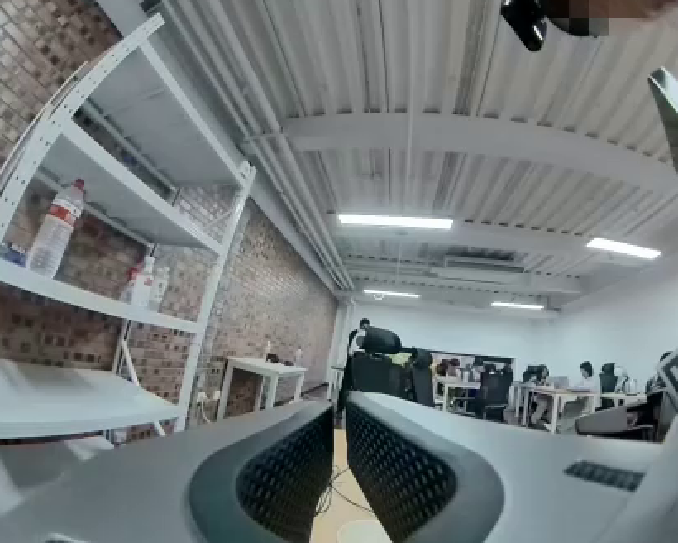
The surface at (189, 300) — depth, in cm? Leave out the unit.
174.3
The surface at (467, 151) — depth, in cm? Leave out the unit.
173.9
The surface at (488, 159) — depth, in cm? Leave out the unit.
208.8
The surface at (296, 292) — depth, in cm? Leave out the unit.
368.0
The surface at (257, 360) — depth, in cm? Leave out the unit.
255.8
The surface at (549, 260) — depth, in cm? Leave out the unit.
340.5
